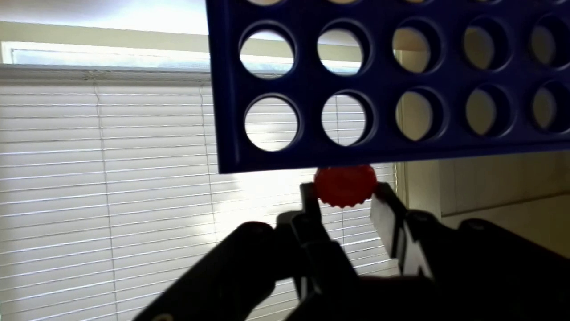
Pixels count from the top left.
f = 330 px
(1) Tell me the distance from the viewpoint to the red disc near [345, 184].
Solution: From the lens, the red disc near [345, 184] is about 0.157 m away.
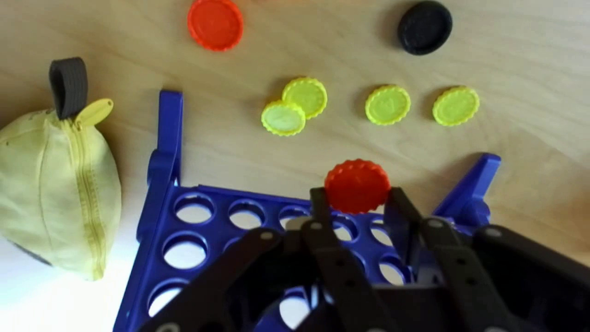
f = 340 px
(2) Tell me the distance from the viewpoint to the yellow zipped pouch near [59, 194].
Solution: From the lens, the yellow zipped pouch near [59, 194] is about 0.248 m away.
